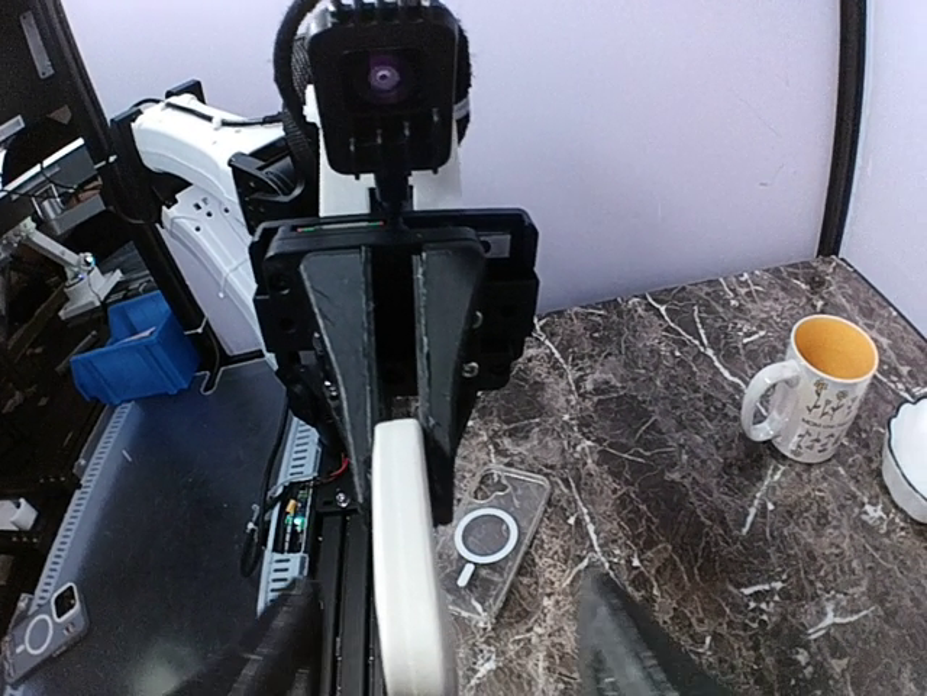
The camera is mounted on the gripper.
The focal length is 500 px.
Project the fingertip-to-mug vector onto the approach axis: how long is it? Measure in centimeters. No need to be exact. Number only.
22

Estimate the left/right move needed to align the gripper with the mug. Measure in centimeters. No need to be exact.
30 to the right

